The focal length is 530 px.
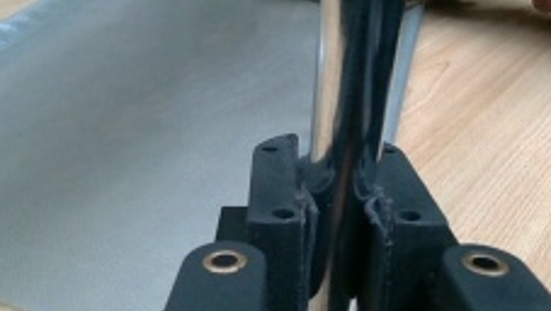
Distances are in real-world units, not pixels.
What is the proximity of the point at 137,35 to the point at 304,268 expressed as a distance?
313 mm

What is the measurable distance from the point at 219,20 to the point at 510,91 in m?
0.205

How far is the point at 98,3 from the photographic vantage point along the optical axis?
15.85 inches

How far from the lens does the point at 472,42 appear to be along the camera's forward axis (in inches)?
14.89

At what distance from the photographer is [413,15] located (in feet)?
1.350

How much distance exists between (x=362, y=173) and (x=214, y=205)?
152mm

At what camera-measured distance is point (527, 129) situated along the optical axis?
0.952 ft

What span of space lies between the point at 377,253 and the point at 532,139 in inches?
9.38

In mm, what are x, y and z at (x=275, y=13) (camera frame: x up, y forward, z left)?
(108, 401, 0)

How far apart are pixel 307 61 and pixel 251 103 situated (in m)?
0.063

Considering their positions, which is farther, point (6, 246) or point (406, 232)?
point (6, 246)

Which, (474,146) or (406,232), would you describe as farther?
(474,146)

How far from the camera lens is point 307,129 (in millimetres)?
280

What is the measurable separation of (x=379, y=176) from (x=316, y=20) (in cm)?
32.1

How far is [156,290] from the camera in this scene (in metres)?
0.194

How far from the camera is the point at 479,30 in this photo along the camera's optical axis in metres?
0.394

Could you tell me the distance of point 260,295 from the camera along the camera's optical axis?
0.212 feet

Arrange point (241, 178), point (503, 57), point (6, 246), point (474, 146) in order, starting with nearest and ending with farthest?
point (6, 246)
point (241, 178)
point (474, 146)
point (503, 57)

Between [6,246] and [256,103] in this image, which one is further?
[256,103]

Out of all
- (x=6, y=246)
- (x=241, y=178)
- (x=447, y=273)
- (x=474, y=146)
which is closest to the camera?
(x=447, y=273)

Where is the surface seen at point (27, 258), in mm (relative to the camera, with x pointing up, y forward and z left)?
(-40, 202, 95)

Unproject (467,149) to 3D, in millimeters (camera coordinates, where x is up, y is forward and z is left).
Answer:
(3, 274, -100)

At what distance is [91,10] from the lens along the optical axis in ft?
1.282
